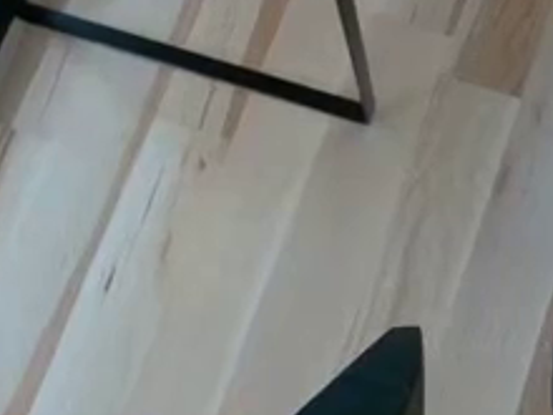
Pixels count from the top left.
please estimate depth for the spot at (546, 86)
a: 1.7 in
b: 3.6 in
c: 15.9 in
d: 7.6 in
c
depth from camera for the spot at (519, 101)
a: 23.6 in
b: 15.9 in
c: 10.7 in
b
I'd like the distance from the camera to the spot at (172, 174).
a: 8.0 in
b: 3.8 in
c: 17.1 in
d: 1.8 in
c
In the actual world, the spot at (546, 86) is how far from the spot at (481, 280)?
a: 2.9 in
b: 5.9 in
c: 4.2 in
c
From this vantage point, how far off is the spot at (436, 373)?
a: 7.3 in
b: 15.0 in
b
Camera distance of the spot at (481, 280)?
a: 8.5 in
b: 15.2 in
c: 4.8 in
b
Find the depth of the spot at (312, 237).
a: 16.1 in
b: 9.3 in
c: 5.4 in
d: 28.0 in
a
